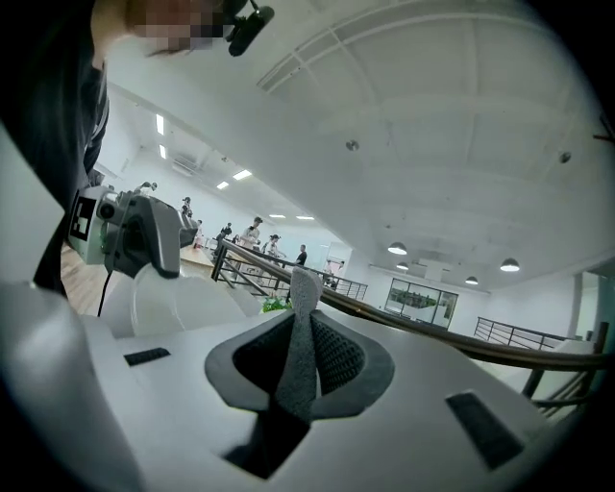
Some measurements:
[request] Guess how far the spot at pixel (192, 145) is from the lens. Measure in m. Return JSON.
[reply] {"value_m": 3.76}
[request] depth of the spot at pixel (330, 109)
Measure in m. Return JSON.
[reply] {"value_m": 1.98}
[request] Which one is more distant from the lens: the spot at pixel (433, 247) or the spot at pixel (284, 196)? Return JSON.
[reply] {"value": "spot at pixel (433, 247)"}
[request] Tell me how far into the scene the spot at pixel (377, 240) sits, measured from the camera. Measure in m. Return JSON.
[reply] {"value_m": 5.96}
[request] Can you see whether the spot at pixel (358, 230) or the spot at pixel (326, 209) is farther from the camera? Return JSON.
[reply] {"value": "spot at pixel (358, 230)"}
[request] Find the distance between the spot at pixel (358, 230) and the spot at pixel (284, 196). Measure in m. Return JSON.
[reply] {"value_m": 3.05}
